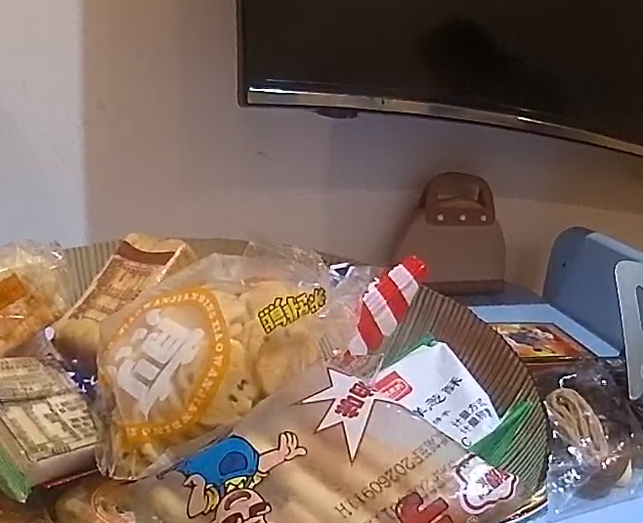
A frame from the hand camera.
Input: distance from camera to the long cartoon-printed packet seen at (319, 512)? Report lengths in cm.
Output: Approximately 12.4 centimetres.
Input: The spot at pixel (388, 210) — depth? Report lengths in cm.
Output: Approximately 51.2 centimetres.
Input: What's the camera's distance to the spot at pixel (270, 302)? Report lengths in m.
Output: Approximately 0.181 metres.
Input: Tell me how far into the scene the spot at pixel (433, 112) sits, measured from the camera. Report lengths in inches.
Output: Approximately 14.9 inches.
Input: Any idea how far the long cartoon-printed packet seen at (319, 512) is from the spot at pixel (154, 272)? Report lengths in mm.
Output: Approximately 165 millimetres.
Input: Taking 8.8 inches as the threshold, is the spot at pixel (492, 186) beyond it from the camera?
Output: Yep.
